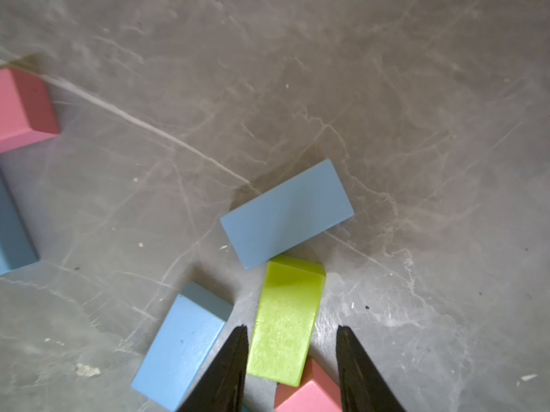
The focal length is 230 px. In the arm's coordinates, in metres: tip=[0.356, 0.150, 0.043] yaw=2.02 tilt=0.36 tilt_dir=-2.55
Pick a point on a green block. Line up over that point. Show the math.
Green block: pixel (292, 289)
Where the gripper would land: (290, 315)
Error right in the image: about 0.001 m
Error up in the image: about 0.012 m
Image right, in the arm's axes = (cos(yaw), sin(yaw)) = (cos(2.02), sin(2.02)) = (-0.434, 0.901)
Image up, in the arm's axes = (-sin(yaw), cos(yaw)) = (-0.901, -0.434)
Move = error right * image right + error up * image up = 0.001 * (-0.434, 0.901) + 0.012 * (-0.901, -0.434) = (-0.011, -0.004) m
Goal = tip + move = (0.356, 0.150) + (-0.011, -0.004) = (0.345, 0.146) m
Distance to move = sqrt((-0.011)^2 + (-0.004)^2) = 0.012 m
Already lined up (within 0.02 m)? 0.012 < 0.02, so yes
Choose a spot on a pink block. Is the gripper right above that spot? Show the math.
Pink block: pixel (315, 397)
Where the gripper would land: (290, 315)
Error right in the image: about 0.014 m
Error up in the image: about -0.047 m
Image right, in the arm's axes = (cos(yaw), sin(yaw)) = (cos(2.02), sin(2.02)) = (-0.434, 0.901)
Image up, in the arm's axes = (-sin(yaw), cos(yaw)) = (-0.901, -0.434)
Move = error right * image right + error up * image up = 0.014 * (-0.434, 0.901) + (-0.047) * (-0.901, -0.434) = (0.036, 0.033) m
Goal = tip + move = (0.356, 0.150) + (0.036, 0.033) = (0.392, 0.183) m
Distance to move = sqrt(0.036^2 + 0.033^2) = 0.049 m
Lined up (within 0.02 m)? 0.049 >= 0.02, so no
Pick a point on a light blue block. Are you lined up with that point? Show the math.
Light blue block: pixel (304, 206)
Where the gripper would land: (290, 315)
Error right in the image: about 0.006 m
Error up in the image: about 0.048 m
Image right, in the arm's axes = (cos(yaw), sin(yaw)) = (cos(2.02), sin(2.02)) = (-0.434, 0.901)
Image up, in the arm's axes = (-sin(yaw), cos(yaw)) = (-0.901, -0.434)
Move = error right * image right + error up * image up = 0.006 * (-0.434, 0.901) + 0.048 * (-0.901, -0.434) = (-0.046, -0.015) m
Goal = tip + move = (0.356, 0.150) + (-0.046, -0.015) = (0.310, 0.135) m
Distance to move = sqrt((-0.046)^2 + (-0.015)^2) = 0.048 m
Lined up (within 0.02 m)? 0.048 >= 0.02, so no
